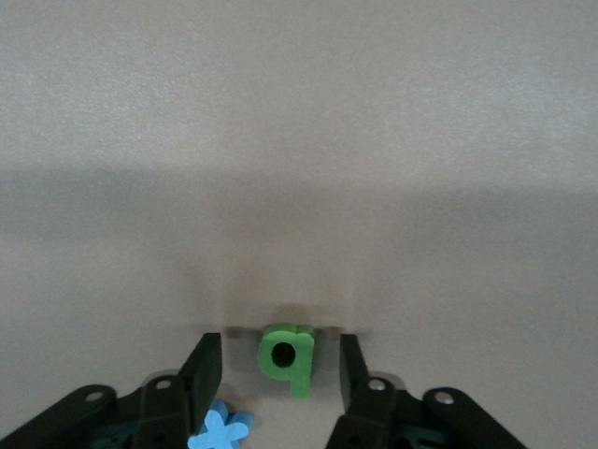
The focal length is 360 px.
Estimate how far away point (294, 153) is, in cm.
14.6
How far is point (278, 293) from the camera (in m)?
0.157
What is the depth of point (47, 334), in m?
0.164
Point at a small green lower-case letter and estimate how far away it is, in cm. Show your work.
Pixel: (285, 355)
Edges: (258, 357), (311, 362)
Size in the image = √((311 - 258)² + (362 - 357)²) = 53 px
True size ≈ 2.3 cm
Depth = focal length · true size / size in the image = 360 · 2.3 / 53 = 15.6 cm
